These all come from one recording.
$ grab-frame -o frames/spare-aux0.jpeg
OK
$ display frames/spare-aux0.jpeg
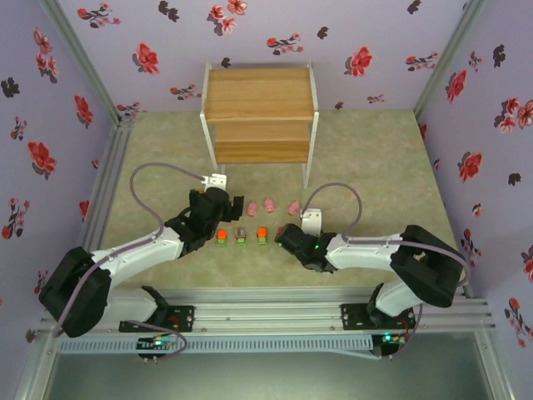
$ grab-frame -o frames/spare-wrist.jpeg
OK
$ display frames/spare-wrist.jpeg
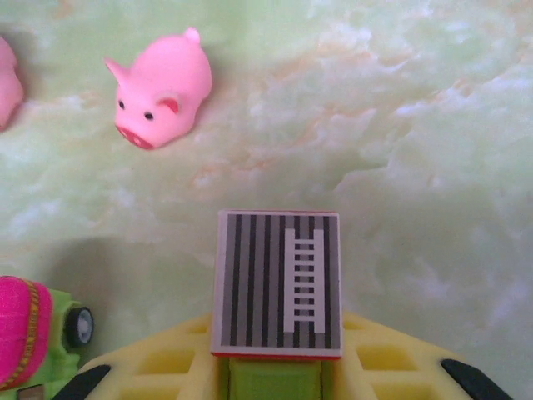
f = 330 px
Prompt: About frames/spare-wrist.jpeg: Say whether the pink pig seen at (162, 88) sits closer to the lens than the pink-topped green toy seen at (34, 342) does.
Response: no

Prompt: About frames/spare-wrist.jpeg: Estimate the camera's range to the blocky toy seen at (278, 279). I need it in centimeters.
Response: 6.6 centimetres

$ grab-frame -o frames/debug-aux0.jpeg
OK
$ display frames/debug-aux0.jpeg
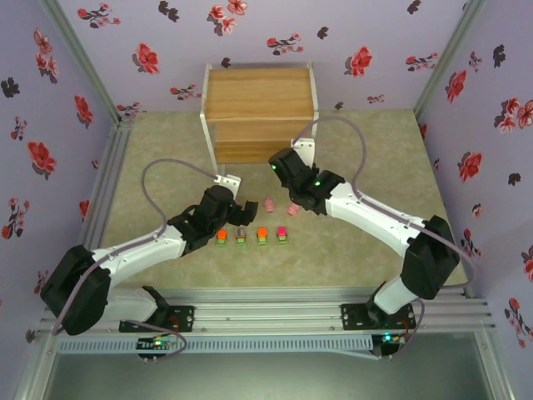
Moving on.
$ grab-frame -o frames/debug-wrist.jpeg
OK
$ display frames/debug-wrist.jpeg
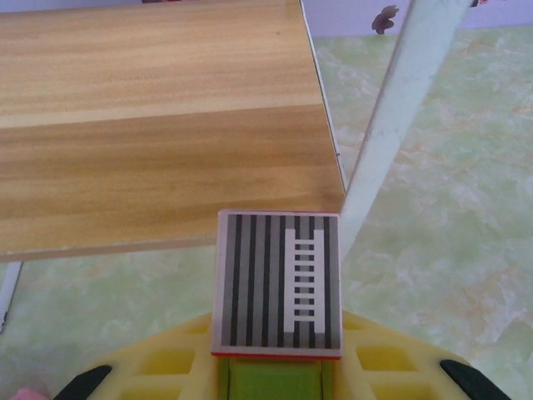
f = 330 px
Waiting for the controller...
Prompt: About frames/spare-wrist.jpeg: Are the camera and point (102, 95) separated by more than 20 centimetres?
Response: no

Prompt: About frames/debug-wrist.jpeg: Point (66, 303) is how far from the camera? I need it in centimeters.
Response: 29.5 centimetres

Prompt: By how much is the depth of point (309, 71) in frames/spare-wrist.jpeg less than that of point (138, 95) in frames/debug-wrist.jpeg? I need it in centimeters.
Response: 4.2 centimetres

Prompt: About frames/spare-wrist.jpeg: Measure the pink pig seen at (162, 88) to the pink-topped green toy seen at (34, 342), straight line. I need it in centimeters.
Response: 9.1 centimetres

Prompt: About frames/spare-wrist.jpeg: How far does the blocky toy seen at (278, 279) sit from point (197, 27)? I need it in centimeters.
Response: 14.4 centimetres

